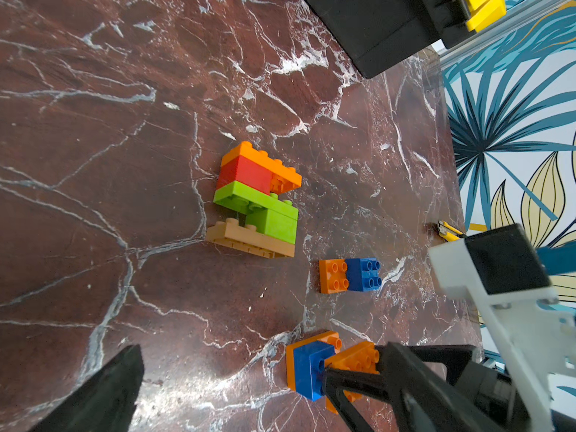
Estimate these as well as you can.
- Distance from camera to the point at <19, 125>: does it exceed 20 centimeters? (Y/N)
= N
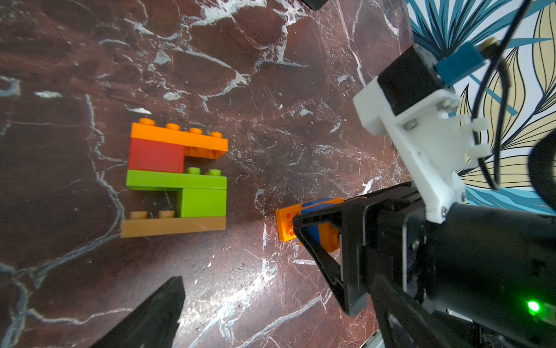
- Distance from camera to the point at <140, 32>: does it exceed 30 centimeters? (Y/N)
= N
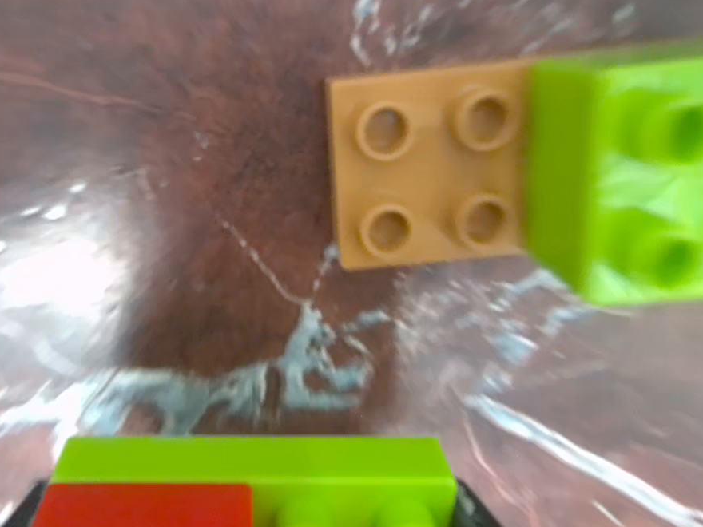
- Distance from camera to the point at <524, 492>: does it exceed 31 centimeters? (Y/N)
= N
